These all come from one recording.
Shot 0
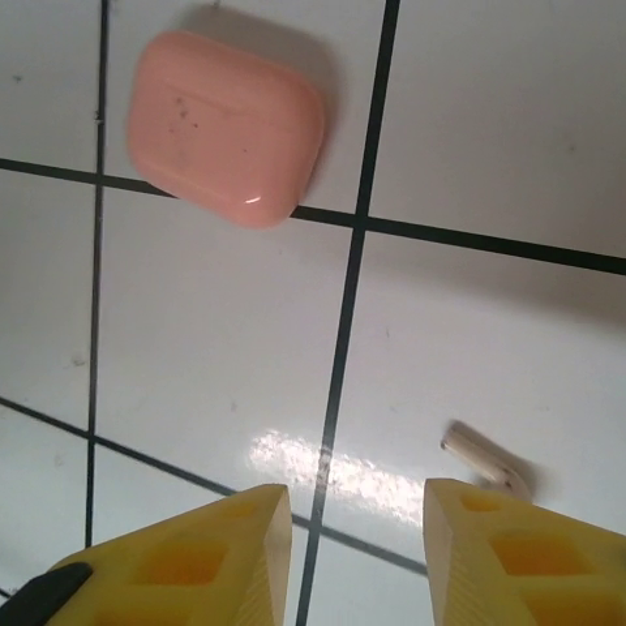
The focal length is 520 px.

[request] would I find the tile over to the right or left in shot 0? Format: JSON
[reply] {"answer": "left"}
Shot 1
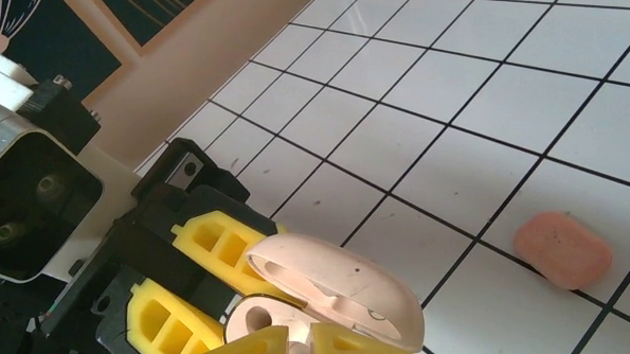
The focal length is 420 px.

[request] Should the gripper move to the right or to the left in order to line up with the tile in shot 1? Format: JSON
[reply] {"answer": "right"}
